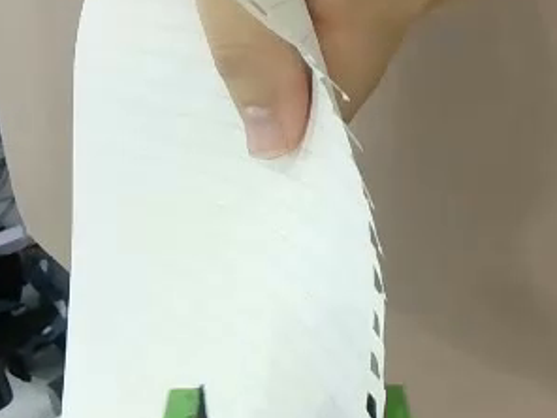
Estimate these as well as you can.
How far do you reckon the spot at (503,360) is from the paper @ (221,243)?
(A) 16 cm
(B) 72 cm
(C) 151 cm
(D) 34 cm
A
Which object has the greater depth, the paper @ (221,243) or the spot at (251,19)?
(A) the paper @ (221,243)
(B) the spot at (251,19)
A
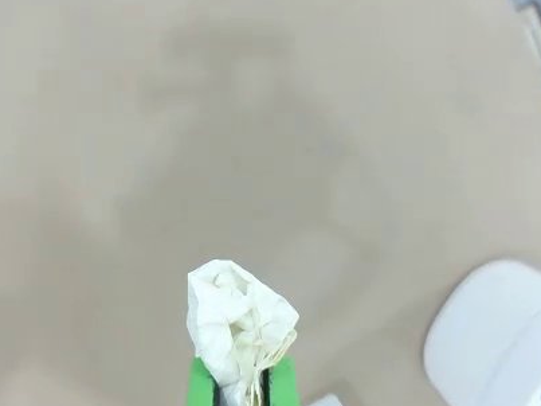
How far do you reckon the spot at (338,222) is from the bin @ (536,377)?
(A) 17 cm
(B) 10 cm
(C) 29 cm
A
Which object has the greater depth, the bin @ (536,377) or the spot at (483,19)?
(A) the bin @ (536,377)
(B) the spot at (483,19)
B
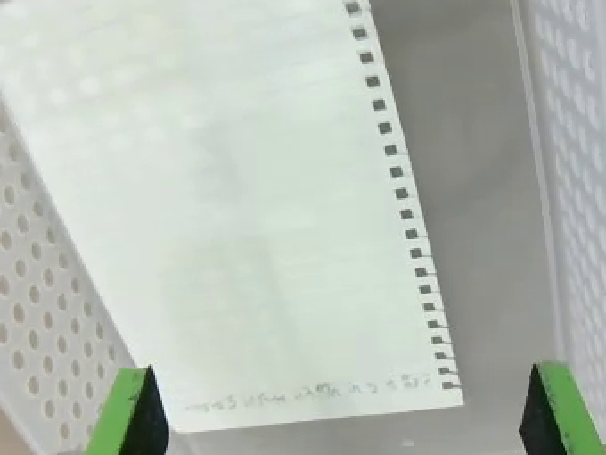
How far do you reckon the spot at (73,347) is from the basket @ (571,22)?
(A) 15 cm
(B) 21 cm
(C) 10 cm
(D) 30 cm
B
Which object has the greater depth, the basket @ (571,22) or the spot at (245,286)?
(A) the spot at (245,286)
(B) the basket @ (571,22)
A
